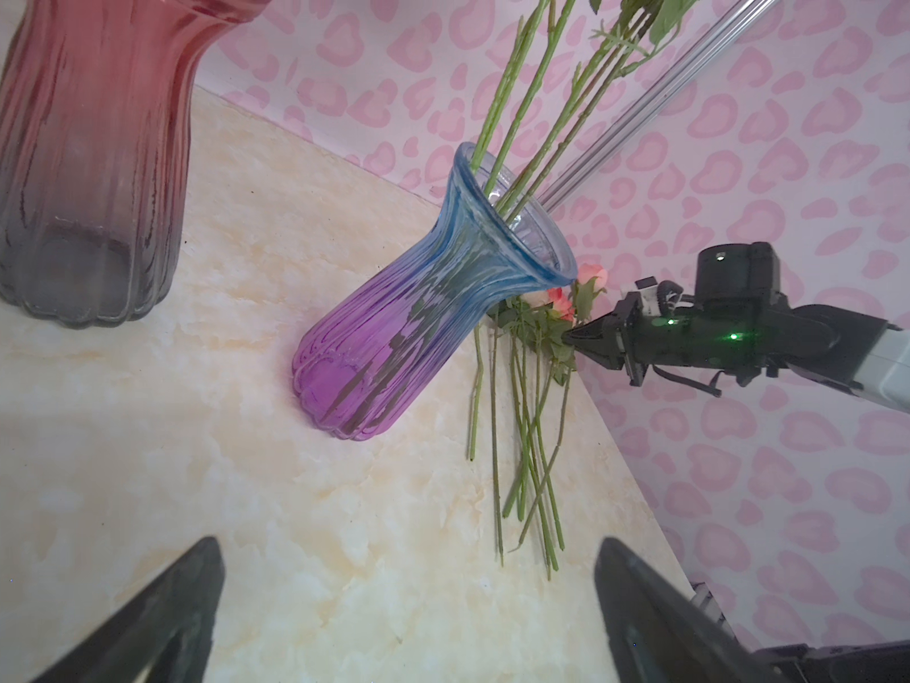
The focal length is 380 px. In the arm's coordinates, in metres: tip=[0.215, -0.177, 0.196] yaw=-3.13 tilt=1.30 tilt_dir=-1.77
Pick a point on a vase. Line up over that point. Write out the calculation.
Vase: pixel (376, 349)
Going straight down, the gripper lands at: (181, 655)
Offset right in the image ~ 0.046 m
Offset up in the image ~ 0.158 m
Image right, in the arm's axes = (cos(yaw), sin(yaw)) = (cos(-3.13), sin(-3.13)) = (-1.000, -0.012)
Image up, in the arm's axes = (-sin(yaw), cos(yaw)) = (0.012, -1.000)
Move = offset right * image right + offset up * image up = 0.046 * (-1.000, -0.012) + 0.158 * (0.012, -1.000) = (-0.044, -0.159) m
Goal = tip + move = (0.215, -0.177) + (-0.044, -0.159) = (0.171, -0.336) m
Length of the move = sqrt((-0.044)**2 + (-0.159)**2) = 0.165 m
Lined up before moving (within 0.02 m)? 0.165 >= 0.02, so no
